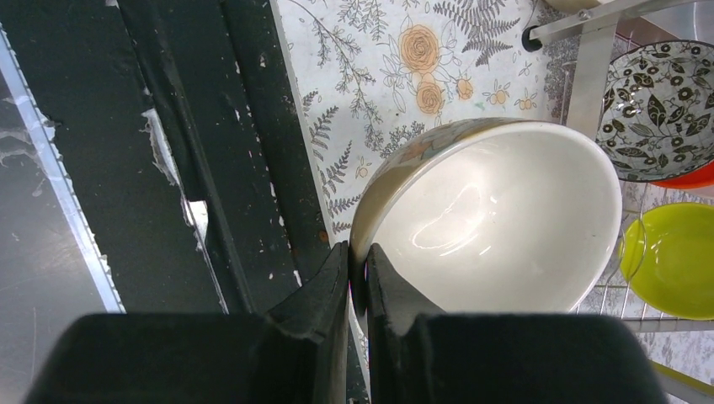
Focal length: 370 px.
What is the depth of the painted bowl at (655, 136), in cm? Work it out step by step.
Real size ~ 11.4 cm
Opposite edges: (655, 44), (655, 180)
Size in the image = 180 - 44 = 136 px
Depth = focal length * real size / size in the image = 370 * 11.4 / 136 = 31.0 cm
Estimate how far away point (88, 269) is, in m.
0.23
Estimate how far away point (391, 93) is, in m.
0.30
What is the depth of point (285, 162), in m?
0.28
